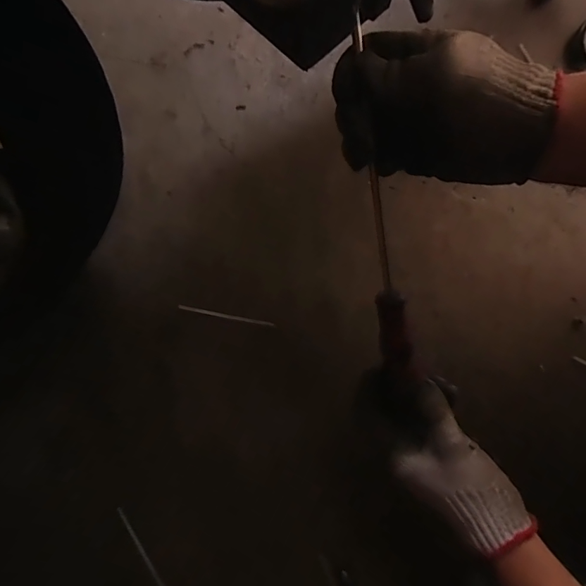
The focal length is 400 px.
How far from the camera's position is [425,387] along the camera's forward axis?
32.1cm

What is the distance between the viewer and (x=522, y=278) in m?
0.47

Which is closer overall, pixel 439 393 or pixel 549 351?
pixel 439 393

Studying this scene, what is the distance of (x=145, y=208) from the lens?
1.557ft

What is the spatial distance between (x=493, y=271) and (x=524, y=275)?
3.7cm

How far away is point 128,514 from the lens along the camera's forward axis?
1.242 ft

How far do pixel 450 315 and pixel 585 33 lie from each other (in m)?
0.48

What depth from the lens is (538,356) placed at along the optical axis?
44.4cm

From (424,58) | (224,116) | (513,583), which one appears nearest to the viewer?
(424,58)

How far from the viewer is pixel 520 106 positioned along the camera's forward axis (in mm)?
217

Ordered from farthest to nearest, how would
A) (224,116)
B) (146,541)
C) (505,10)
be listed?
(505,10) > (224,116) > (146,541)

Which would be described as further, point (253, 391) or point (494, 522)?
point (253, 391)

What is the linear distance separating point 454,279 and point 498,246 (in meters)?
0.07

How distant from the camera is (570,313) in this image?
0.45 metres

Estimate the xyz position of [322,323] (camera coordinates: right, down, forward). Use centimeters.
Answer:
(3.3, 3.5, 44.7)

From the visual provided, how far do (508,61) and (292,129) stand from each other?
33.2 centimetres

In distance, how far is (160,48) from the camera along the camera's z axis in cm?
55.9

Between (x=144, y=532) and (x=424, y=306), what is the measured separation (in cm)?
36.6

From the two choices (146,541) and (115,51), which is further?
(115,51)

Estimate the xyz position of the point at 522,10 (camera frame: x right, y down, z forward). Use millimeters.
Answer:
(349, -429, 601)

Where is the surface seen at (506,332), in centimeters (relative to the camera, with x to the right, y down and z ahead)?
(24.0, 4.4, 44.6)

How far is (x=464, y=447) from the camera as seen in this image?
0.29 metres

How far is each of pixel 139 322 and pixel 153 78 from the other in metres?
0.35
